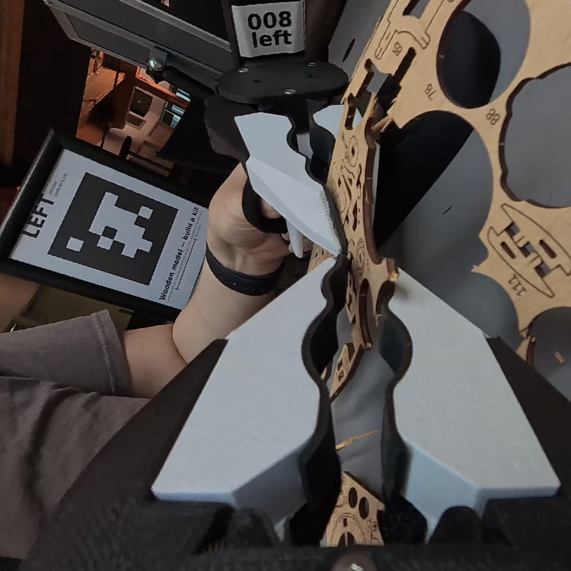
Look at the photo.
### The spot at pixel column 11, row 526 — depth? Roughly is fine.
301 millimetres

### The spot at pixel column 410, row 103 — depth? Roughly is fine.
110 millimetres

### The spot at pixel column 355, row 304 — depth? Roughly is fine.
137 millimetres

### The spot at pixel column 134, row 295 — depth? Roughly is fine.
764 millimetres

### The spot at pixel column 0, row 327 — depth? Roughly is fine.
5689 millimetres

